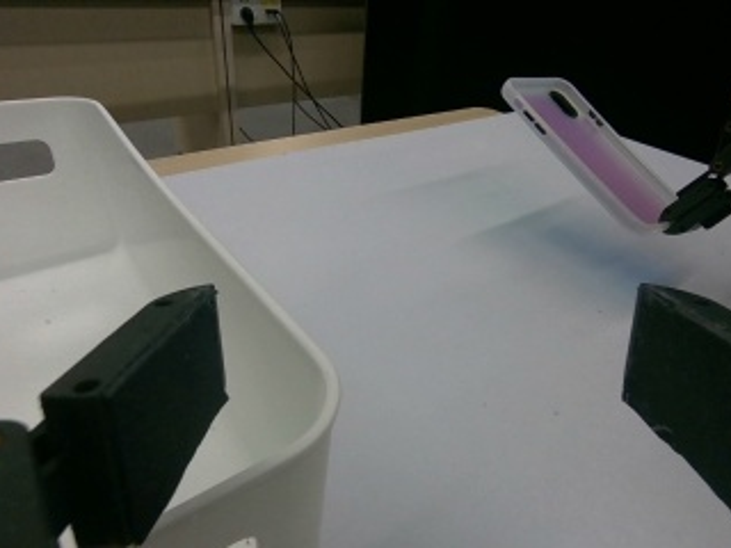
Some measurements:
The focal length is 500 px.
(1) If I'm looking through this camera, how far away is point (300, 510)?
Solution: 10.9 centimeters
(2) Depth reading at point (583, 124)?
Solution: 36.8 centimeters
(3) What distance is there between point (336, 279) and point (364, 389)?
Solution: 9.4 centimeters
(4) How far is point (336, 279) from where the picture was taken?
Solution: 31.8 centimeters
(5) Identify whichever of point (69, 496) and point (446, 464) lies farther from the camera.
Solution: point (446, 464)
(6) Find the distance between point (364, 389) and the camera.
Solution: 24.3 centimeters
